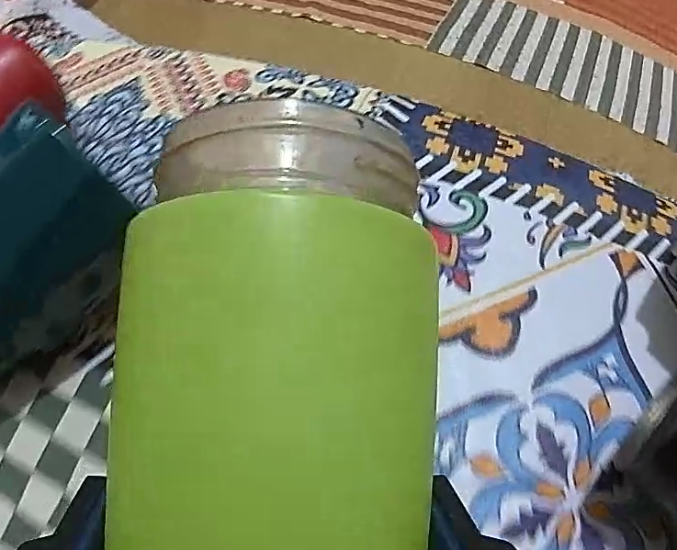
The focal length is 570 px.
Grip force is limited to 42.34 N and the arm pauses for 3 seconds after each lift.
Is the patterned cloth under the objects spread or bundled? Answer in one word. Spread
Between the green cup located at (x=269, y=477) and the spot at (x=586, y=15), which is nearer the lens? The green cup located at (x=269, y=477), by the look of it.
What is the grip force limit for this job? 42.34 N
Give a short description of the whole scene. A bright green container with a threaded, see-through neck fills the middle of the view. Around it is a colorful surface with floral, checked and striped patterns. A dark teal object and part of a red one are at the left.
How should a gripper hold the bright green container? Gently, around its smooth sides
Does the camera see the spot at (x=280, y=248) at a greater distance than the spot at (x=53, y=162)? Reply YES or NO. NO
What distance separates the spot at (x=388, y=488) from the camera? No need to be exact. It's about 8 centimeters away.
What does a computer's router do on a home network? Passes data between devices and the internet
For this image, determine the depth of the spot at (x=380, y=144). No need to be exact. Its depth is about 10 centimeters.
